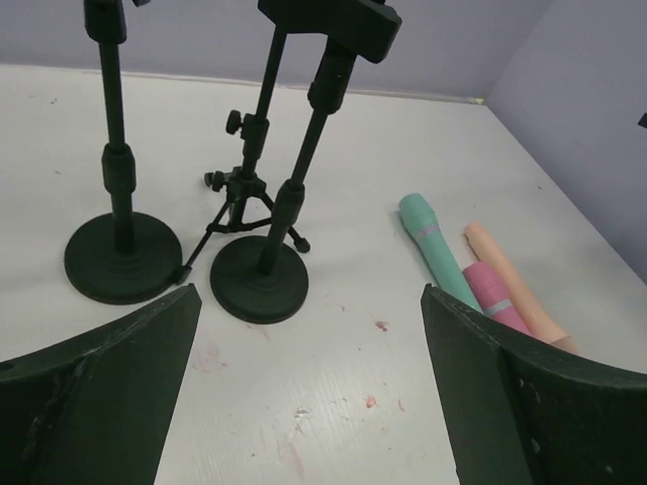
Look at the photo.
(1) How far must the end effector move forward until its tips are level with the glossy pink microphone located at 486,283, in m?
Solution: 0.211 m
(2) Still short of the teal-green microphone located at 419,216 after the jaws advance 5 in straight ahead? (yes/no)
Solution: Yes
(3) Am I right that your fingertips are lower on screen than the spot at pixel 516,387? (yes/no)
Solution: No
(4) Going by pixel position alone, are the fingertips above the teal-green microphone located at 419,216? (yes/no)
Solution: No
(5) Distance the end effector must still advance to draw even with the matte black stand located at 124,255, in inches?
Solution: 6.5 in
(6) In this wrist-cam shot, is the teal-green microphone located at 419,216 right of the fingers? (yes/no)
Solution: Yes
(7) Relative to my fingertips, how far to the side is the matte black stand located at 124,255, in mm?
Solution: Left: 195 mm
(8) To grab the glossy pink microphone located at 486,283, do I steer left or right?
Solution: Right
